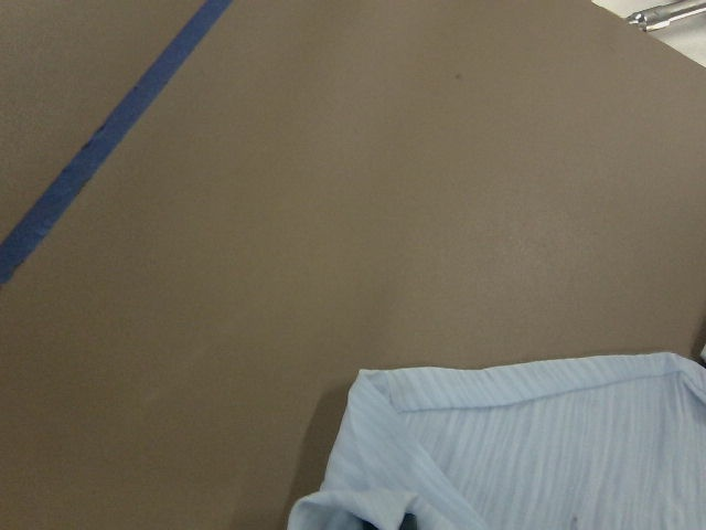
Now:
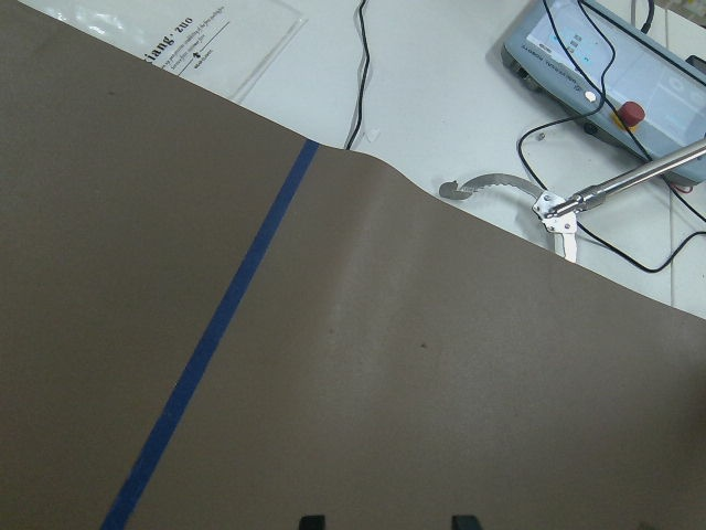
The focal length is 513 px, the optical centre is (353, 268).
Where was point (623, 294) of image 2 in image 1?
[696, 74]
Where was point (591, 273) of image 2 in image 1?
[659, 47]
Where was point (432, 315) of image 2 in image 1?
[470, 53]
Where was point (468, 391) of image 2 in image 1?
[509, 133]
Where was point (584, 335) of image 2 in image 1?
[649, 104]
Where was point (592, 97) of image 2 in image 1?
out of view
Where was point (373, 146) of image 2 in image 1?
out of view
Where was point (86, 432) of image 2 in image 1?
[41, 94]
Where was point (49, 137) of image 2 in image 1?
out of view
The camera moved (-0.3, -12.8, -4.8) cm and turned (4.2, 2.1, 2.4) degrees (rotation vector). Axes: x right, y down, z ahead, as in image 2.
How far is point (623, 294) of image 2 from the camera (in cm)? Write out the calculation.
In image 1: (696, 74)
Lens distortion: small
Corrected for the turn = (696, 74) rotated by (-4.2, -2.1, -2.4) degrees = (654, 107)
Disparity in y = 107 - 294 = -187 px
Pixels from centre = 107 - 268 = -161 px
Depth = (focal length * move down - pixels from centre * move ahead) / disparity = (513 * (-12.8) - (-161) * (-4.8)) / (-187) = (-6566.4 - 772.8) / (-187) = -7339.2 / (-187) = 39.2 cm
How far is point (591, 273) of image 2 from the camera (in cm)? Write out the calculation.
In image 1: (659, 47)
Lens distortion: small
Corrected for the turn = (659, 47) rotated by (-4.2, -2.1, -2.4) degrees = (618, 83)
Disparity in y = 83 - 273 = -190 px
Pixels from centre = 83 - 268 = -185 px
Depth = (focal length * move down - pixels from centre * move ahead) / disparity = (513 * (-12.8) - (-185) * (-4.8)) / (-190) = (-6566.4 - 888) / (-190) = -7454.4 / (-190) = 39.2 cm
